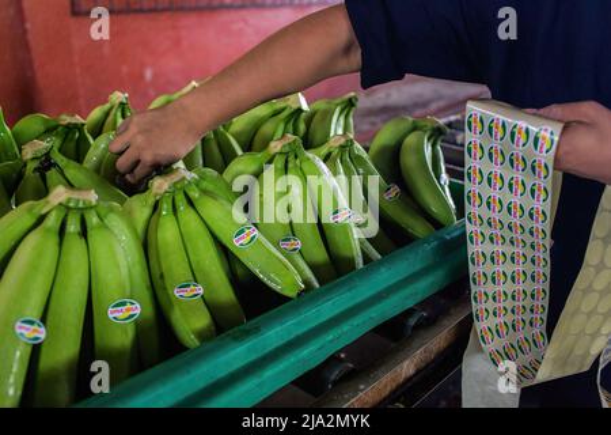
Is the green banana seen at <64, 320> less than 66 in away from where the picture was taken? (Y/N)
Y
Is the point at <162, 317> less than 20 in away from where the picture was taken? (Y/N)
N
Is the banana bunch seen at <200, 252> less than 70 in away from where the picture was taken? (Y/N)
Y
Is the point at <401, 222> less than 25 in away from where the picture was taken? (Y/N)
N
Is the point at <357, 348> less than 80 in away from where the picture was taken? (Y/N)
Y
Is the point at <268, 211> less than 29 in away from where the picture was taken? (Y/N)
N
